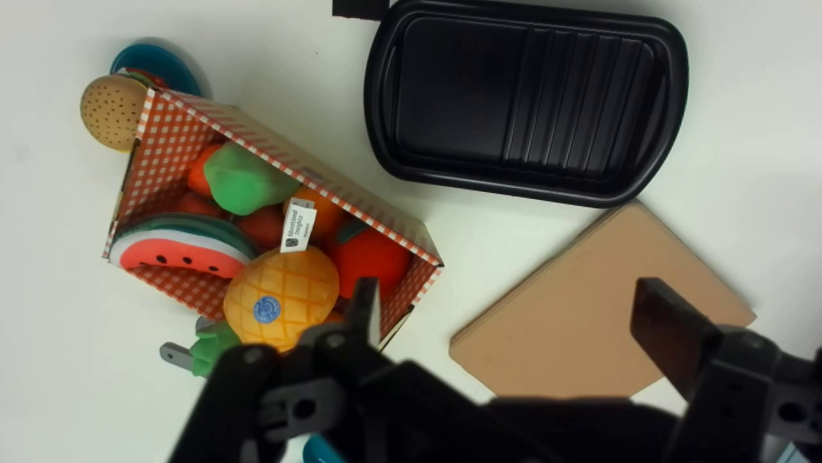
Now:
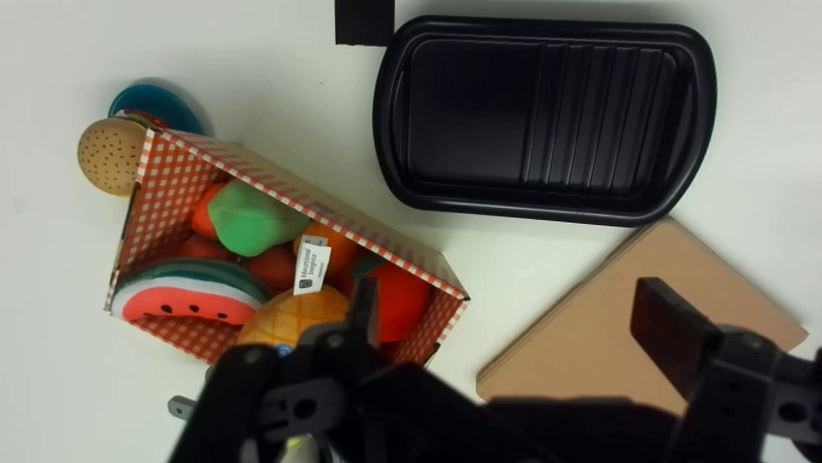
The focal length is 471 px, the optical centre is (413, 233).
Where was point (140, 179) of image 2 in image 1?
[140, 135]
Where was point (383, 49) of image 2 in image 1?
[377, 23]
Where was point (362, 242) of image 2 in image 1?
[346, 207]
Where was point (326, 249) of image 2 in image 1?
[312, 211]
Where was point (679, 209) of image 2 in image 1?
[646, 194]
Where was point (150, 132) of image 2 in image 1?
[151, 92]
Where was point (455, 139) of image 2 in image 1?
[442, 115]
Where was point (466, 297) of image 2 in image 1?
[440, 264]
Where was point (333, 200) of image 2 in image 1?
[322, 166]
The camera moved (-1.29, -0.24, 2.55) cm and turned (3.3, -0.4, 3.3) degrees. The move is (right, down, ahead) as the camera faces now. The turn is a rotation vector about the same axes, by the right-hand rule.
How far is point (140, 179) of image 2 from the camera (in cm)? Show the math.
Same point in image 1: (140, 135)
Lens distortion: small
Corrected for the turn = (140, 135) rotated by (-3.3, 0.4, -3.3) degrees = (143, 179)
Shift in x = 143 − 140 = 3 px, too small to triangulate
Depth ≈ 35.7 cm
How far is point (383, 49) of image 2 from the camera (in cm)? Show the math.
Same point in image 1: (377, 23)
Lens distortion: small
Corrected for the turn = (377, 23) rotated by (-3.3, 0.4, -3.3) degrees = (370, 57)
Shift in x = 370 − 383 = -13 px
Pixels from centre = 370 − 413 = -43 px
Depth = (focal length × move right − pixels from centre × move ahead) / shift = (471 × (-1.29) − (-43) × 2.55) / (-13) = (-607.59 − (-109.65)) / (-13) = -497.94 / (-13) = 38.3 cm
